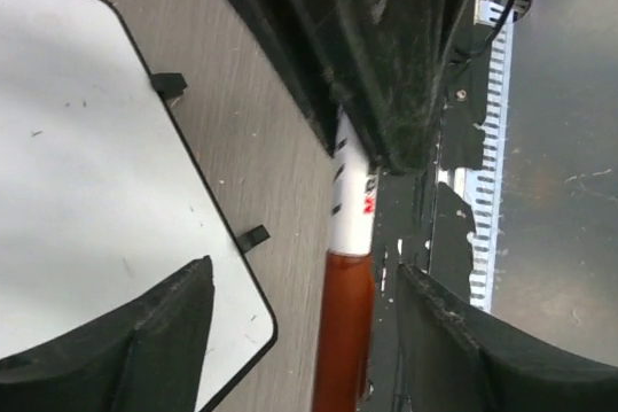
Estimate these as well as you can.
### how far left-right is the marker located at x=342, y=335 relative to the hand
A rough figure will do. Reply in plain English.
0.01 m to the right or so.

### Camera distance of the marker located at x=342, y=335? A rough figure will do. Reply in plain English.
It's roughly 0.11 m from the lens.

